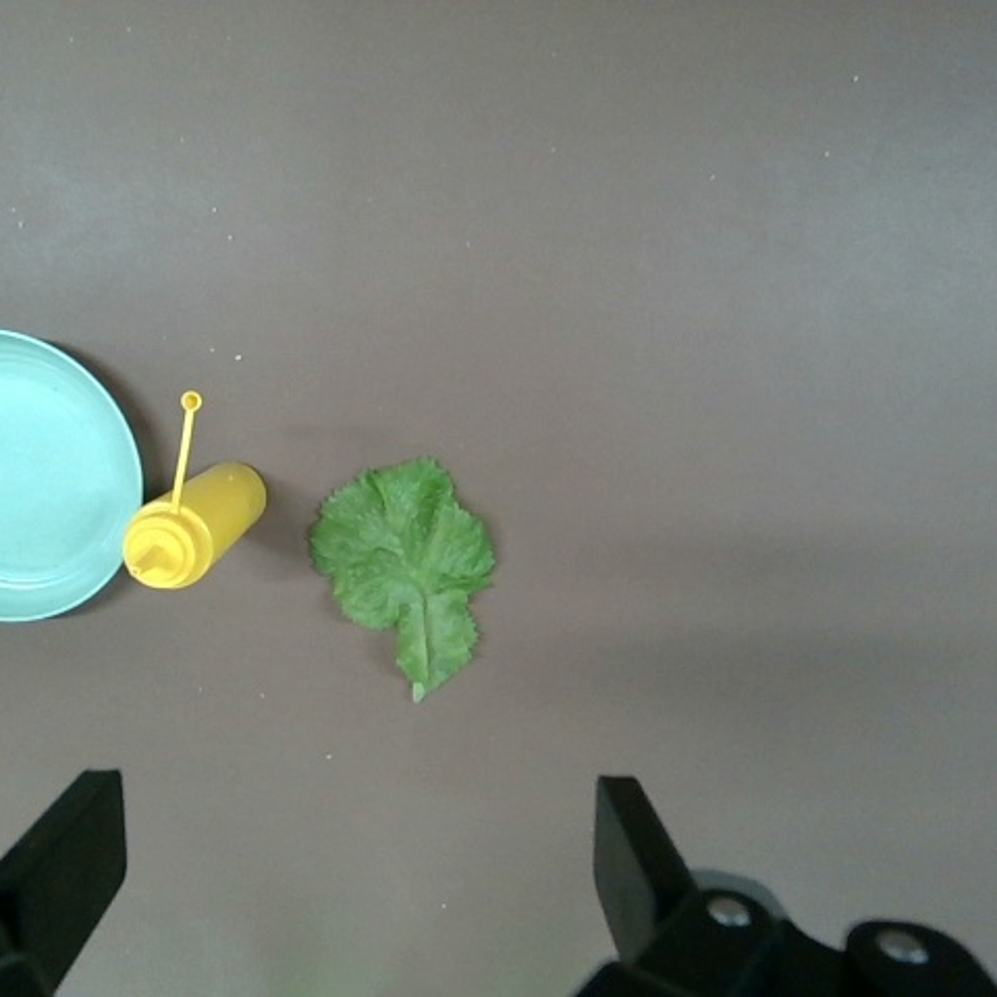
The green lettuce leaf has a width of 4.3 in.
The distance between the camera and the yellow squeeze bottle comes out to 16.2 in.
